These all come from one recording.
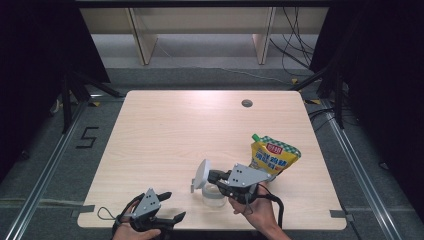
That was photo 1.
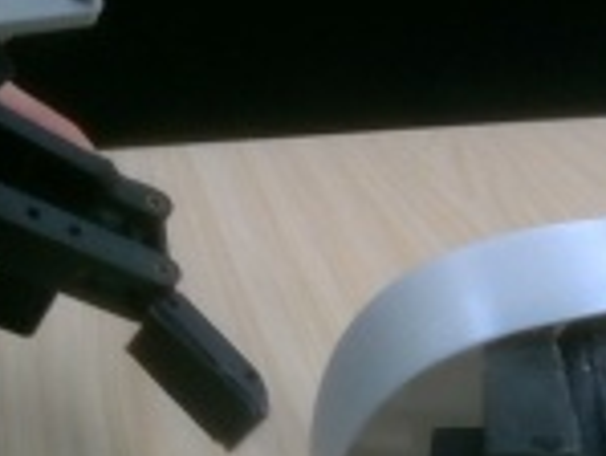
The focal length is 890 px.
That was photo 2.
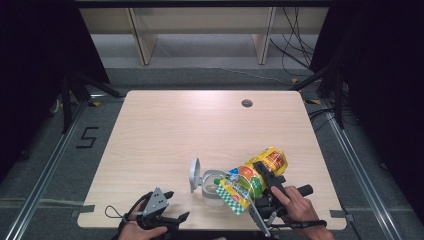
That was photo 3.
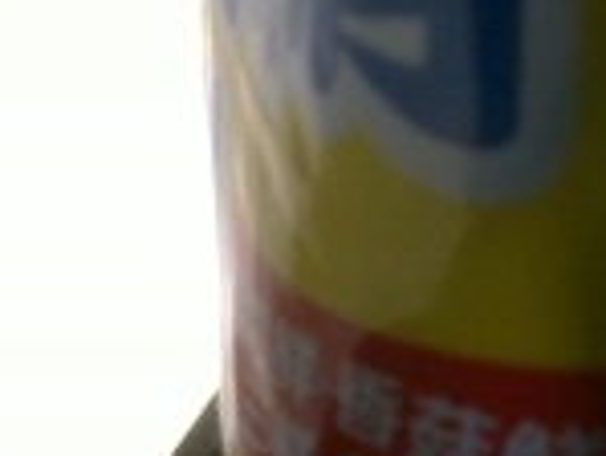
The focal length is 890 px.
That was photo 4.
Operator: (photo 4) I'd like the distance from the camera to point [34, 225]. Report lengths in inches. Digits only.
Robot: 9.2
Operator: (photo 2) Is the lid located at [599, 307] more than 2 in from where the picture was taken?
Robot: Yes
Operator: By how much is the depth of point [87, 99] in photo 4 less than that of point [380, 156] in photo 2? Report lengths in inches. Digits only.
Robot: 9.3
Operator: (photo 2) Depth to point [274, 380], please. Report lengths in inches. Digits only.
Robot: 13.1
